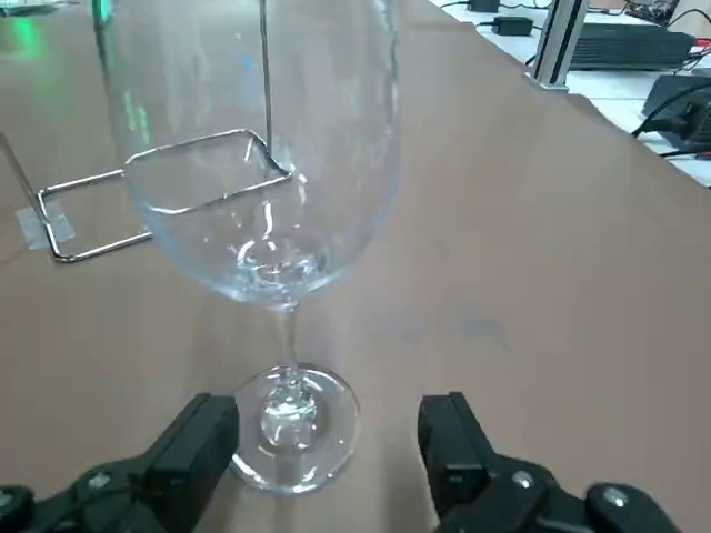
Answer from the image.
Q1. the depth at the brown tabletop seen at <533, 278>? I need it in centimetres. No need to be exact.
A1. It's 31 cm away.

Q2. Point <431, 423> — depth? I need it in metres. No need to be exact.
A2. I'd say 0.12 m.

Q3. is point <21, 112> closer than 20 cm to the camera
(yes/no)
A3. No

